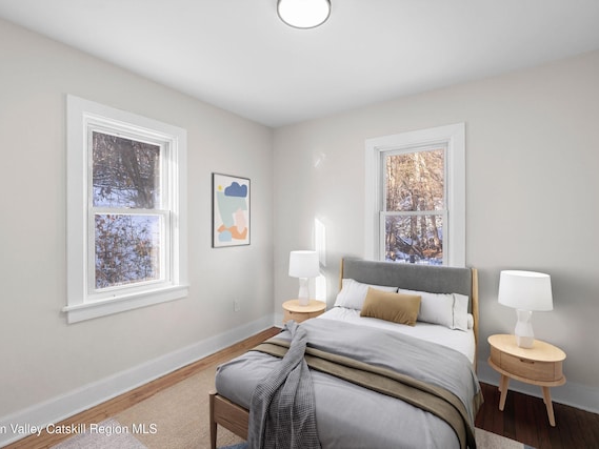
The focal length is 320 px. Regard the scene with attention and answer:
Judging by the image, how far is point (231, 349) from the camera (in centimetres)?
345

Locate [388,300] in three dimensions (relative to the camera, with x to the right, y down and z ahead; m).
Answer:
(0.78, 0.66, 2.76)

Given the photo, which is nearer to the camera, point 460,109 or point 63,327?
point 63,327

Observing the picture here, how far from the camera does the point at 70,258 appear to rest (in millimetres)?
2292

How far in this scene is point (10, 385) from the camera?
6.66ft

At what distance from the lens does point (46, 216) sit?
7.21 feet

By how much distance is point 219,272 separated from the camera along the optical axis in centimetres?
348

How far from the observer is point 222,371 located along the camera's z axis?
1.96 metres

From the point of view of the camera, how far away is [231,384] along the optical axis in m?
1.86

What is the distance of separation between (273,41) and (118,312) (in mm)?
2428

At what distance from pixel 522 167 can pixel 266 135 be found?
2.82 metres

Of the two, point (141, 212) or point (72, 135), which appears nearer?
point (72, 135)

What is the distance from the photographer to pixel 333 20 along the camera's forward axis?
2018mm

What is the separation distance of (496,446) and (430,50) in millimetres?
2744

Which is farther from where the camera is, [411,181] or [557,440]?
[411,181]

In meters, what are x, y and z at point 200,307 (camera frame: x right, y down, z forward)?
(-1.02, 0.86, 3.26)

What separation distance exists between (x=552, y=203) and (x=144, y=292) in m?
3.44

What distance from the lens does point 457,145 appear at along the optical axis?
9.49 feet

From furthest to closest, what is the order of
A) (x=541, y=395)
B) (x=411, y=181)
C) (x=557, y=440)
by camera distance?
(x=411, y=181) > (x=541, y=395) > (x=557, y=440)

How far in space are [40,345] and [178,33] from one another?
7.66 ft

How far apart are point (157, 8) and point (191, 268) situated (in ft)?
7.13

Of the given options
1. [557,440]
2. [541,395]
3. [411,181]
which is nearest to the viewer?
[557,440]

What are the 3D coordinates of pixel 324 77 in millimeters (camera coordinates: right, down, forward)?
(222, -1292, 2772)
